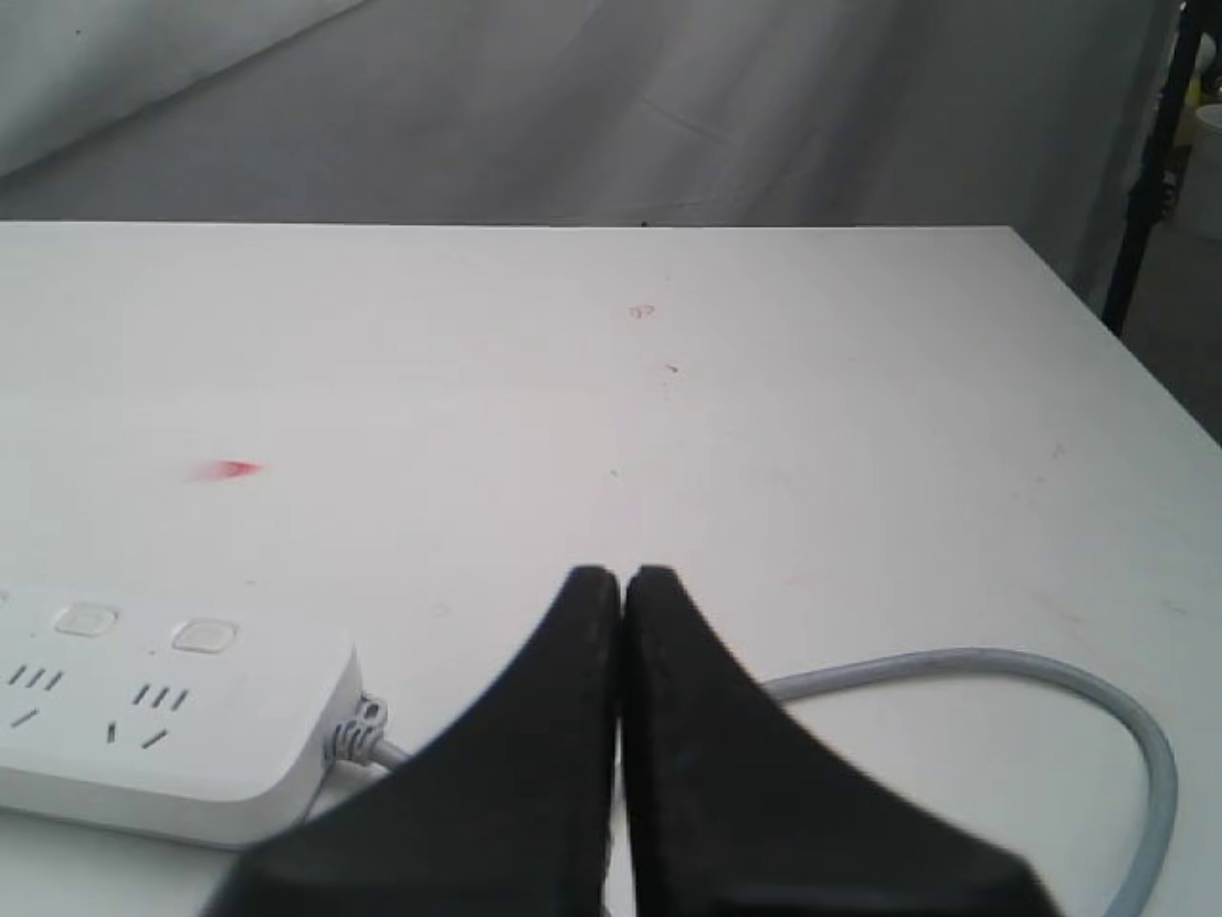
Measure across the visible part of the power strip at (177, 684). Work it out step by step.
True span ≈ 7.6 cm
Edges: (164, 835), (186, 598)
Span in pixels = √((186 - 164)² + (835 - 598)²) = 238 px
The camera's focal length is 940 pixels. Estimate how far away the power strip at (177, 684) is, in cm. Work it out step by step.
Depth = focal length · true span / span in pixels = 940 · 7.6 / 238 = 30.0 cm
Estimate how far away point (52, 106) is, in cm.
87.0
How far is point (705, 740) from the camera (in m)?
0.075
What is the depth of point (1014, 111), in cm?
95.6
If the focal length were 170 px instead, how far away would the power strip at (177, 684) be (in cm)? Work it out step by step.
Depth = focal length · true span / span in pixels = 170 · 7.6 / 238 = 5.4 cm
